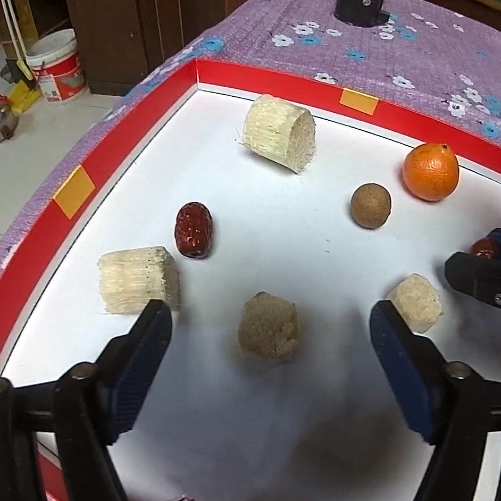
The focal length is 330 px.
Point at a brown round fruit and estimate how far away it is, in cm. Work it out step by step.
Pixel: (370, 201)
Edge pixels: (370, 183), (370, 228)
Size in pixels = 228 − 183 = 45 px
Real size ≈ 2.3 cm
Depth = focal length × real size / size in pixels = 330 × 2.3 / 45 = 16.9 cm
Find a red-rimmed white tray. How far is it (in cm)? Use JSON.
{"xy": [302, 451], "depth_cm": 10.5}
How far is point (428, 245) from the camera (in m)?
0.165
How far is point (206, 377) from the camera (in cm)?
12.1
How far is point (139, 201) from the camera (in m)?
0.171
